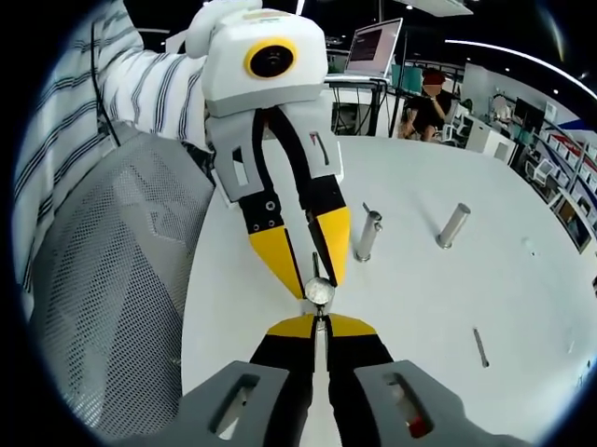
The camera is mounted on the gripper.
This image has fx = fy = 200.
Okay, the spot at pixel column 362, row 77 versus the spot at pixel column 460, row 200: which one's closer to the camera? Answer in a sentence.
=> In this photo, of the spot at pixel column 362, row 77 and the spot at pixel column 460, row 200, the one closer to the camera is the spot at pixel column 460, row 200.
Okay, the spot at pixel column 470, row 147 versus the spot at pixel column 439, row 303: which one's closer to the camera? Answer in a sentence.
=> In this photo, of the spot at pixel column 470, row 147 and the spot at pixel column 439, row 303, the one closer to the camera is the spot at pixel column 439, row 303.
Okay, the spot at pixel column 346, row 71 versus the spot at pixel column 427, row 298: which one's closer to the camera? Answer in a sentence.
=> In this photo, of the spot at pixel column 346, row 71 and the spot at pixel column 427, row 298, the one closer to the camera is the spot at pixel column 427, row 298.
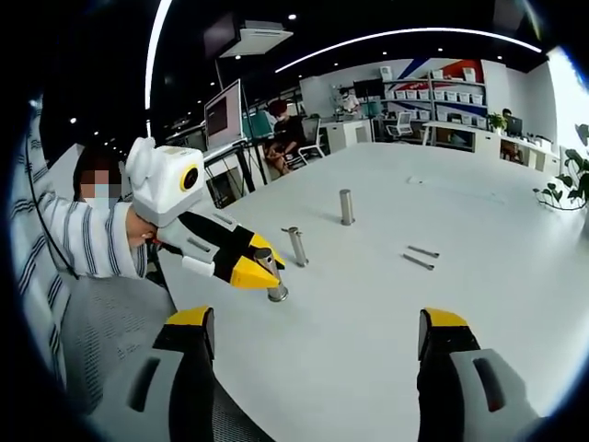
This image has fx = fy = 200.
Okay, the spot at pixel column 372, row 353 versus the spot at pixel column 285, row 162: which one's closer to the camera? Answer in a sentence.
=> In this photo, of the spot at pixel column 372, row 353 and the spot at pixel column 285, row 162, the one closer to the camera is the spot at pixel column 372, row 353.
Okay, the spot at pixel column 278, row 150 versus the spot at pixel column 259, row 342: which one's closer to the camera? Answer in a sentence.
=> In this photo, of the spot at pixel column 278, row 150 and the spot at pixel column 259, row 342, the one closer to the camera is the spot at pixel column 259, row 342.
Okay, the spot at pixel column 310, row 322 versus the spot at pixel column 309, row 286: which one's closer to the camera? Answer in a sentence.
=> In this photo, of the spot at pixel column 310, row 322 and the spot at pixel column 309, row 286, the one closer to the camera is the spot at pixel column 310, row 322.
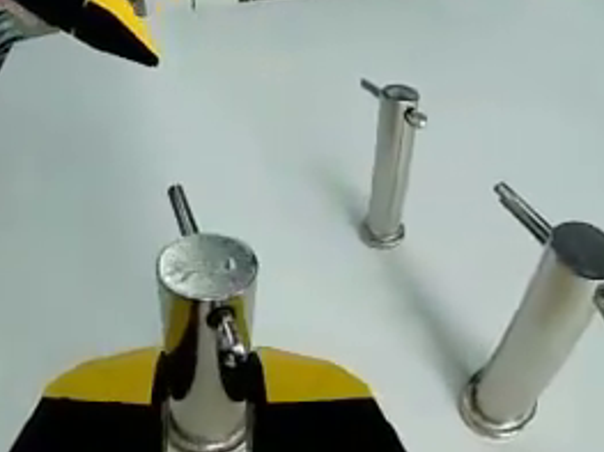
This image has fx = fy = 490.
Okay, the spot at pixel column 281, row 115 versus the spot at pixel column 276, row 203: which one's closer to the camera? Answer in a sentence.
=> In this photo, of the spot at pixel column 281, row 115 and the spot at pixel column 276, row 203, the one closer to the camera is the spot at pixel column 276, row 203.
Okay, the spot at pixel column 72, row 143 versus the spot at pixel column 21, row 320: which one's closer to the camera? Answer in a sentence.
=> In this photo, of the spot at pixel column 72, row 143 and the spot at pixel column 21, row 320, the one closer to the camera is the spot at pixel column 21, row 320.
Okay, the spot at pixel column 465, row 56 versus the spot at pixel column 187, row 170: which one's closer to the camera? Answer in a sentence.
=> In this photo, of the spot at pixel column 465, row 56 and the spot at pixel column 187, row 170, the one closer to the camera is the spot at pixel column 187, row 170.
